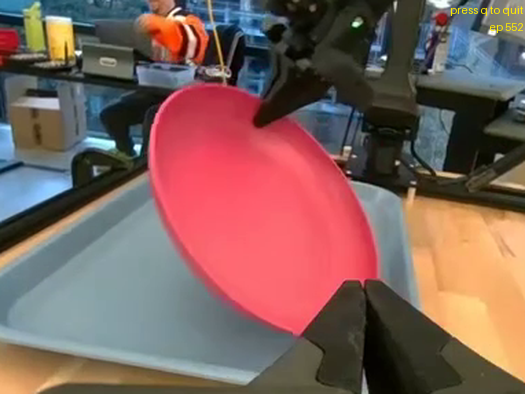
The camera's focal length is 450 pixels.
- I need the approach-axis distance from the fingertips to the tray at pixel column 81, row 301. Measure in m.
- about 0.239 meters
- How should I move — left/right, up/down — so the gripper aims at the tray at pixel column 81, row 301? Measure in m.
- 0.216 meters left; 0.139 meters down
